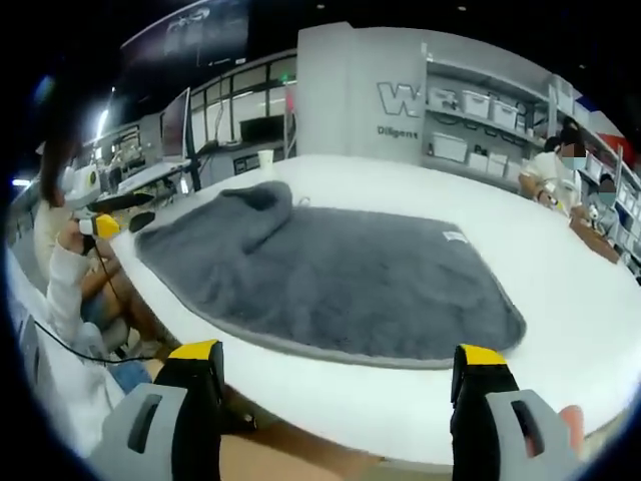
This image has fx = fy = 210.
Query: Could you check which is nearer to the camera, pixel 287,215 or pixel 379,256?
a: pixel 379,256
b: pixel 287,215
Result: a
Query: Camera distance of pixel 505,198?
a: 143.6 cm
b: 70.6 cm
Result: b
Query: Let me check the distance from pixel 218,221 to pixel 287,215.
a: 3.3 cm
b: 7.1 cm
c: 1.5 cm
d: 15.4 cm
Result: d
